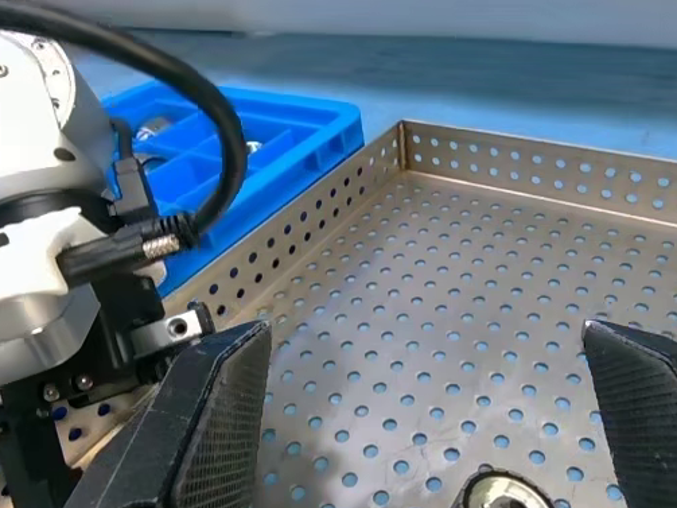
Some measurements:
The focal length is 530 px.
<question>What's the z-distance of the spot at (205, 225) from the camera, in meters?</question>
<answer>Depth: 0.139 meters.</answer>
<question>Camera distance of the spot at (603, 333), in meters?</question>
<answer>0.091 meters.</answer>
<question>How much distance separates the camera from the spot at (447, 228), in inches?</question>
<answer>The spot at (447, 228) sits about 13.3 inches away.</answer>
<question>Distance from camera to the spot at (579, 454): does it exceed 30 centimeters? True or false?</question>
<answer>False</answer>
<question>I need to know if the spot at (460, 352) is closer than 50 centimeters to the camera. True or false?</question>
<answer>True</answer>
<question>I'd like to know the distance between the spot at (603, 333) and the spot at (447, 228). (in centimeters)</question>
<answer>It comes to 25.0 centimeters.</answer>
